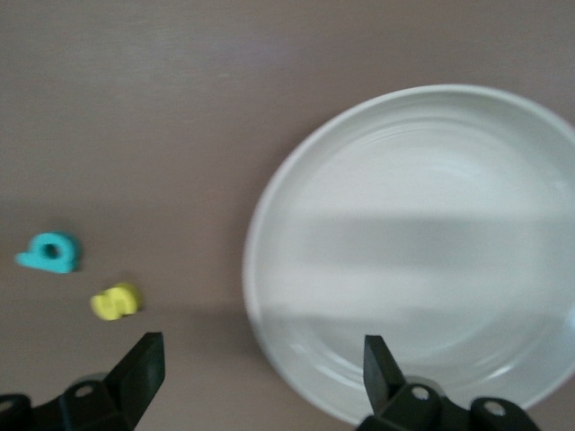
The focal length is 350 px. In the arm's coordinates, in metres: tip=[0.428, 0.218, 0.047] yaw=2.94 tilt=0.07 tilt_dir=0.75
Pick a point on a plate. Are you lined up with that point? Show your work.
Plate: pixel (414, 226)
Spot straight below the gripper: (273, 306)
Offset right in the picture: about 0.083 m
Offset up in the picture: about 0.044 m
Picture right, in the arm's axes = (cos(yaw), sin(yaw)) = (cos(2.94), sin(2.94)) = (-0.980, 0.200)
Picture up, in the arm's axes = (-sin(yaw), cos(yaw)) = (-0.200, -0.980)
Move = offset right * picture right + offset up * picture up = 0.083 * (-0.980, 0.200) + 0.044 * (-0.200, -0.980) = (-0.090, -0.027) m
New position = tip + move = (0.428, 0.218) + (-0.090, -0.027) = (0.338, 0.191) m
Length of the move = sqrt((-0.090)^2 + (-0.027)^2) = 0.094 m
Lined up (within 0.02 m)? 0.094 >= 0.02, so no
